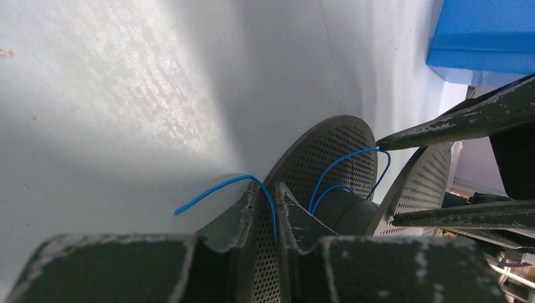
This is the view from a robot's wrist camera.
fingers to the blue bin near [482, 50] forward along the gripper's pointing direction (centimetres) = 16.4
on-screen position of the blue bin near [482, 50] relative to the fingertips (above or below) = above
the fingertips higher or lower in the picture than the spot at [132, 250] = higher
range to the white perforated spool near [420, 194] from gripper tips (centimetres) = 8.7
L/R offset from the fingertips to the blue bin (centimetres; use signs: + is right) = 21.1
